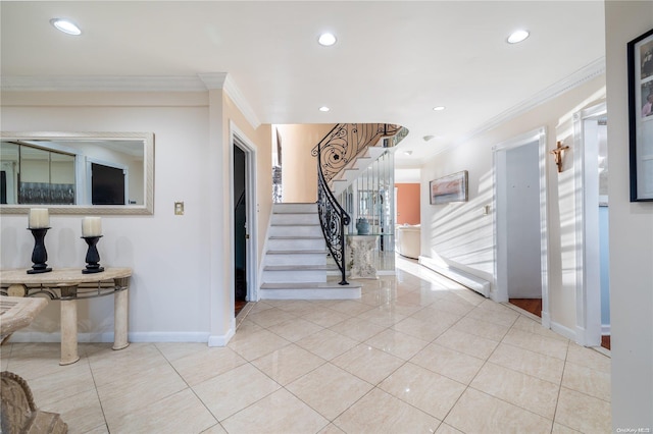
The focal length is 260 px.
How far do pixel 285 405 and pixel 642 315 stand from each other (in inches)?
74.5

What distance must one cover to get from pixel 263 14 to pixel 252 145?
2.04m

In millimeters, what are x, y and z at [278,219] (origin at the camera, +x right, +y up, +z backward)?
(-956, -50, -5109)

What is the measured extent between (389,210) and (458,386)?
3.85 meters

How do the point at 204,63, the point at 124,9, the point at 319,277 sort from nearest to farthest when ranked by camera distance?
the point at 124,9 < the point at 204,63 < the point at 319,277

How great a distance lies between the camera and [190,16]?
1.71m

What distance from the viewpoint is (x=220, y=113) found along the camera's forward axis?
250cm

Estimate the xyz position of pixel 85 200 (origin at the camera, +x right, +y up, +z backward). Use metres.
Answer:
(-2.36, 0.16, -2.53)

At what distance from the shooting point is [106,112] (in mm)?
2559

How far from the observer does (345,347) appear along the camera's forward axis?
8.00ft

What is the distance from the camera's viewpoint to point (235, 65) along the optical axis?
2293 millimetres

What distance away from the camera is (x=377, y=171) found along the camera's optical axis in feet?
18.4

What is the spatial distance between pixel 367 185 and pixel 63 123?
471 centimetres

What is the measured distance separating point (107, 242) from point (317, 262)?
271 centimetres

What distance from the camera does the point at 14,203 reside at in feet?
8.21

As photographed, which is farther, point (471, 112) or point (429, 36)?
point (471, 112)

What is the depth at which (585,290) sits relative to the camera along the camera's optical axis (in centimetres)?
246

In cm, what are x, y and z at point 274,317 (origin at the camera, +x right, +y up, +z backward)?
(-63, -123, -318)

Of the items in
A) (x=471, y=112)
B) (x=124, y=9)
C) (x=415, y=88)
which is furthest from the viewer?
(x=471, y=112)

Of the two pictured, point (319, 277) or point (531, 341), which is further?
point (319, 277)

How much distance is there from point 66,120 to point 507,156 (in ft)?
17.8

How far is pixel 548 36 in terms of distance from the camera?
75.5 inches

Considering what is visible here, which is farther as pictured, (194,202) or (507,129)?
(507,129)
